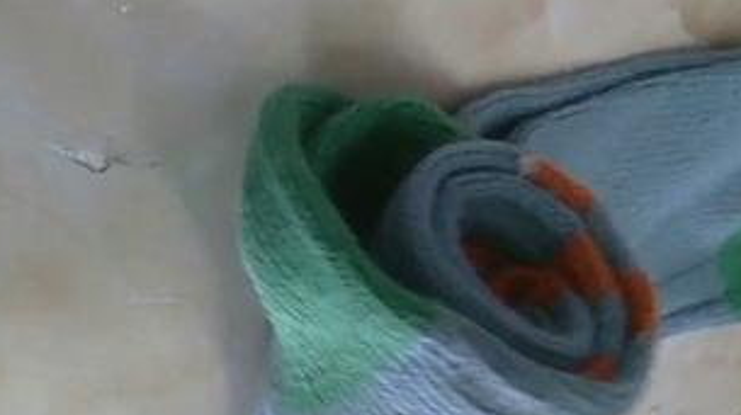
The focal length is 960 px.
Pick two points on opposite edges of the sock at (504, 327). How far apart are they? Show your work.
Real size: about 5.0 cm
Endpoints: (273, 327), (654, 327)
Apparent size = 654 - 273 = 381 px
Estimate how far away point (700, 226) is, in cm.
21.2
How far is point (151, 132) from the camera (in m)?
0.13
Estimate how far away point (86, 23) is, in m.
0.11
